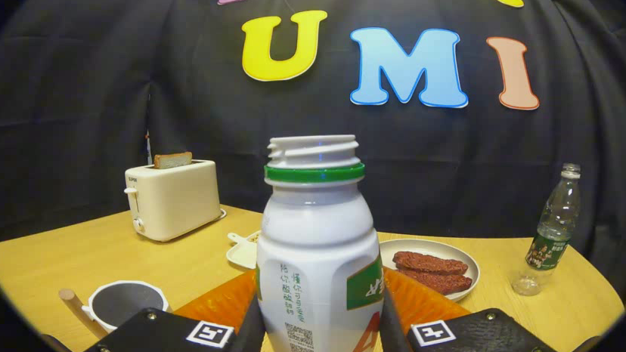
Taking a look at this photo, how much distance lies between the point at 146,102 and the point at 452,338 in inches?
52.59

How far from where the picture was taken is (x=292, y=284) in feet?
0.285

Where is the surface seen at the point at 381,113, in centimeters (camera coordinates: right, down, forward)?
(19.4, -20.4, 66.7)

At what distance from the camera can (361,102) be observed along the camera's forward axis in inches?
26.78

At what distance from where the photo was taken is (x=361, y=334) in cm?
9.2

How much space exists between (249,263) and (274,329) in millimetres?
308

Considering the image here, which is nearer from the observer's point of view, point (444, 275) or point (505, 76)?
point (444, 275)

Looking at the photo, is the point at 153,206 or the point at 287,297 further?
the point at 153,206

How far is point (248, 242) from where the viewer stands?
0.451 metres

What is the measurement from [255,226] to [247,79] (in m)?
0.576

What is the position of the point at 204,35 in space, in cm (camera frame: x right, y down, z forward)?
(-48.2, -69.1, 83.5)

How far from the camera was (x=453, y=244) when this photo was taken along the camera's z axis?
46.8 centimetres

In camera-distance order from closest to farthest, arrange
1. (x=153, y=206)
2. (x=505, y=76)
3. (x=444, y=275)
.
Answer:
(x=444, y=275)
(x=153, y=206)
(x=505, y=76)

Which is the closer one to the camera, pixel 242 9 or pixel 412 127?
pixel 412 127

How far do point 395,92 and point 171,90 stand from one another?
93.6 centimetres

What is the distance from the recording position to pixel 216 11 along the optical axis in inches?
31.64

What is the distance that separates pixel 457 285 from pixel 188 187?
562 mm

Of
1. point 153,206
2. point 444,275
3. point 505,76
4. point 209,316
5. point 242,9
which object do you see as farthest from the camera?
point 242,9

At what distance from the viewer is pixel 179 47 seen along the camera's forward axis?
2.921 ft

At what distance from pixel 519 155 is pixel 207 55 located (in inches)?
47.03

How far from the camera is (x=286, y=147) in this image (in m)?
0.092

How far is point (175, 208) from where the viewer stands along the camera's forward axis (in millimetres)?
481

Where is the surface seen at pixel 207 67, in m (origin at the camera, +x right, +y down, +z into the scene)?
(-0.430, -0.495, 0.844)
